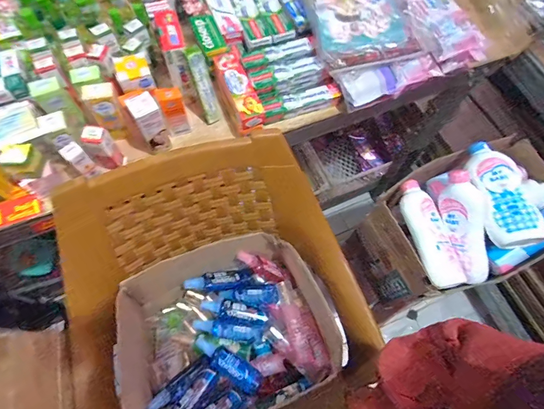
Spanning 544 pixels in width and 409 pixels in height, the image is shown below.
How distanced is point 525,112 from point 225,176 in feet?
2.475

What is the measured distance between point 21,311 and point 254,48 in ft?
3.350

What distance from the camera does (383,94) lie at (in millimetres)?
652

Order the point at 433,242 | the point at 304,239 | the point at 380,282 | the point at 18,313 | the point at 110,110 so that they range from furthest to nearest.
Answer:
the point at 18,313
the point at 380,282
the point at 304,239
the point at 433,242
the point at 110,110

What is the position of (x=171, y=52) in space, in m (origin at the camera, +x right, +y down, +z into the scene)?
(-0.167, -0.252, 0.560)

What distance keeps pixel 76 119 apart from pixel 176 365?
515mm

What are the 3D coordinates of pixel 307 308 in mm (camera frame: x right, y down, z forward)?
(77, 226, 733)

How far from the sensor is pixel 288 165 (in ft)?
2.176

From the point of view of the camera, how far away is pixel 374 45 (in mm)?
626

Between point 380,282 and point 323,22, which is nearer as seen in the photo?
point 323,22

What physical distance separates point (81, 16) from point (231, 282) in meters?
0.620

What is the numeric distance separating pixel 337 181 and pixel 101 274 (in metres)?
0.926

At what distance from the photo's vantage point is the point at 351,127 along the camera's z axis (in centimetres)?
135.1

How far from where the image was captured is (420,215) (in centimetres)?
64.8

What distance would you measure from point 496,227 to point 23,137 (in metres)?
0.812

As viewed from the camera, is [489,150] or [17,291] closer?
[489,150]

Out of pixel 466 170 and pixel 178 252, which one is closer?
pixel 466 170

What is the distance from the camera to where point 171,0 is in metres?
0.702

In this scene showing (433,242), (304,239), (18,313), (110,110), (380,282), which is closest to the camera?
(110,110)

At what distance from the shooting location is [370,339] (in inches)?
27.47

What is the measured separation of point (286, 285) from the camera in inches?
29.10

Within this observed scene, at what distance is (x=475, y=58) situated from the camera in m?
0.679

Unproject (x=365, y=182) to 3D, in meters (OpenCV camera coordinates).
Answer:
(0.364, -0.086, 1.316)
